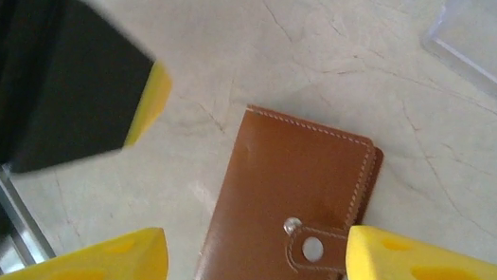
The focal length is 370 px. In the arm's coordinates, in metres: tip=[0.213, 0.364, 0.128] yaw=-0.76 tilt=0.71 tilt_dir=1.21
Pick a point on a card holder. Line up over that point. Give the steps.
Card holder: at (283, 209)
Spot straight below the gripper: (317, 210)
Error right in the image ≈ -0.018 m
Error up in the image ≈ 0.001 m
Image right, in the arm's axes = (cos(yaw), sin(yaw)) = (cos(-0.76), sin(-0.76)) = (0.725, -0.689)
Image up, in the arm's axes = (-sin(yaw), cos(yaw)) = (0.689, 0.725)
Move = error right * image right + error up * image up = -0.018 * (0.725, -0.689) + 0.001 * (0.689, 0.725) = (-0.012, 0.013) m
Goal = tip + move = (0.213, 0.364) + (-0.012, 0.013) = (0.201, 0.377) m
Distance to move = sqrt((-0.012)^2 + 0.013^2) = 0.018 m
Lined up before the move (within 0.02 m)? 0.018 < 0.02, so yes
